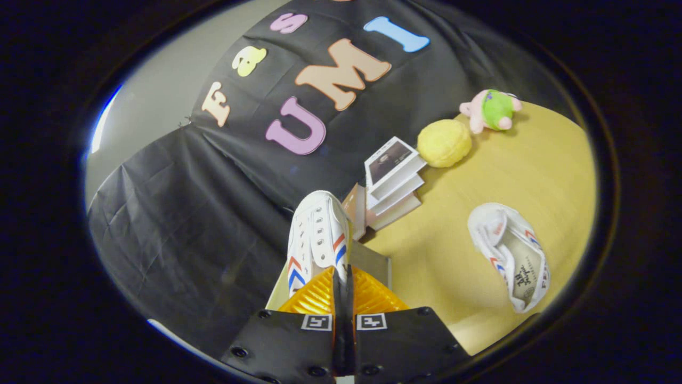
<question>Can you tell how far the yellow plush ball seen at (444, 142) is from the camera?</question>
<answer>The camera is 0.367 metres from the yellow plush ball seen at (444, 142).</answer>
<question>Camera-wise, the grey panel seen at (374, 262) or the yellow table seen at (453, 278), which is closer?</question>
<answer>The yellow table is closest.</answer>
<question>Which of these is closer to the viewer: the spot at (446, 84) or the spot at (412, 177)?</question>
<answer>The closer one is the spot at (412, 177).</answer>
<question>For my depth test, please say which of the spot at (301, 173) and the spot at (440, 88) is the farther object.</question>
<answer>It would be the spot at (301, 173).</answer>
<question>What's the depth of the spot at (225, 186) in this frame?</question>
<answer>Looks like 0.903 metres.</answer>
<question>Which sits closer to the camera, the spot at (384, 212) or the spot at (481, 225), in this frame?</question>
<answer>The spot at (481, 225) is nearer the lens.</answer>
